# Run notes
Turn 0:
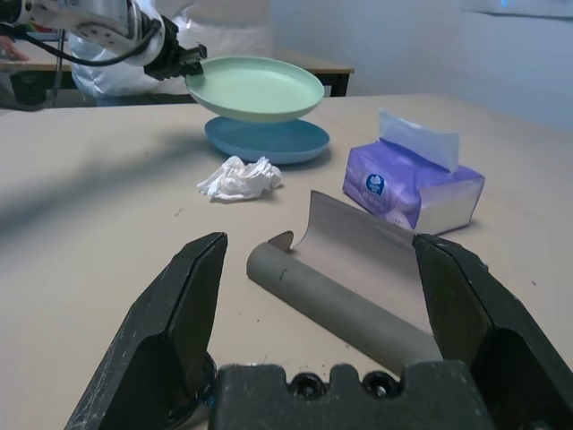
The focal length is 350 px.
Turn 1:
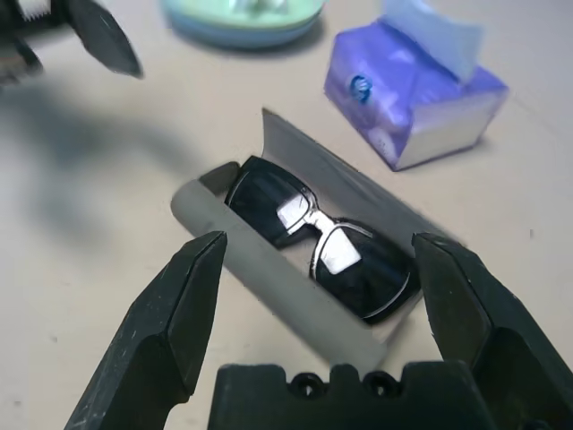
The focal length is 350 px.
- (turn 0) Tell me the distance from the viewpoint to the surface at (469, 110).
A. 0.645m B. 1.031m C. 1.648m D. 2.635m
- B
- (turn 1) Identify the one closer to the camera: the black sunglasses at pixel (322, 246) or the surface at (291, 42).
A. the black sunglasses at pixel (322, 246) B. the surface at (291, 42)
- A
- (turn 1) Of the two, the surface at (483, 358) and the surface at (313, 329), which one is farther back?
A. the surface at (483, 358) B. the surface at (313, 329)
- B
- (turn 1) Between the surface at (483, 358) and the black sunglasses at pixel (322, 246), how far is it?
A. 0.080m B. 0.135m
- B
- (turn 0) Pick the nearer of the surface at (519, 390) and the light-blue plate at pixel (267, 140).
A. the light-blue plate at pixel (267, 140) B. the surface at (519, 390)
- B
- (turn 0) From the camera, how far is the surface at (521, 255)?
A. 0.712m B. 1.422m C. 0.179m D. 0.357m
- D
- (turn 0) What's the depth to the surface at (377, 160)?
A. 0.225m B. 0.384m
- B
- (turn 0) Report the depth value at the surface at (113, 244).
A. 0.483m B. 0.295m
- B
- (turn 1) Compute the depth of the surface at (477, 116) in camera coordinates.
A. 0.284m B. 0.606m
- A
